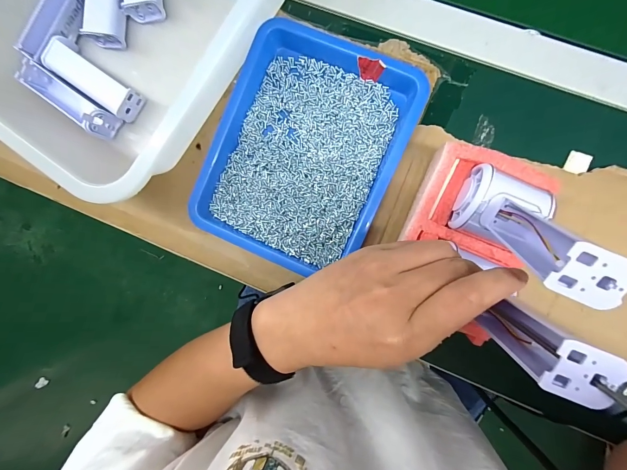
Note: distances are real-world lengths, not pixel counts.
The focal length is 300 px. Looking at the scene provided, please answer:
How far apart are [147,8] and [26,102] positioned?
0.505 ft

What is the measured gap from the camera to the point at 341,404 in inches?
11.73

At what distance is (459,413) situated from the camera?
0.334 meters

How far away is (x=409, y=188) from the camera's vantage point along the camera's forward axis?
295mm

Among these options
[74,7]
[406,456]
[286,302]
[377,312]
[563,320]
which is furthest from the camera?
[74,7]

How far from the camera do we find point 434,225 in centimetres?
25.1

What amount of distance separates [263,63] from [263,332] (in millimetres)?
260

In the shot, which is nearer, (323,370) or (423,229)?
(423,229)

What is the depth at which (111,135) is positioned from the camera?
324mm

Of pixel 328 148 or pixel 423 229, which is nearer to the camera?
pixel 423 229

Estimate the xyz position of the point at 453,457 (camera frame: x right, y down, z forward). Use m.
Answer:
(0.127, 0.202, 0.268)

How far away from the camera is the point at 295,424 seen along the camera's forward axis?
0.235 metres

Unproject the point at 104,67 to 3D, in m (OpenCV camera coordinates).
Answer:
(-0.235, -0.188, 0.331)

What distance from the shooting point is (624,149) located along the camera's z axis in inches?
11.12

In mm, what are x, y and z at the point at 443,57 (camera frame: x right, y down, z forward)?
(129, -178, 295)

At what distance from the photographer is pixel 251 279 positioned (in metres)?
0.322

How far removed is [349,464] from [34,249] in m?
1.502

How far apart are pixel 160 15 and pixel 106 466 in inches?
16.41

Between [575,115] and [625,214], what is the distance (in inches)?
4.13

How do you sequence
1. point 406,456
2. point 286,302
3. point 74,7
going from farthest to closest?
point 74,7
point 406,456
point 286,302

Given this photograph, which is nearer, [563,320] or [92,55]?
[563,320]

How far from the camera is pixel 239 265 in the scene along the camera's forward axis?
1.045 ft

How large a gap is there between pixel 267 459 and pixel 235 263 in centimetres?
17.8
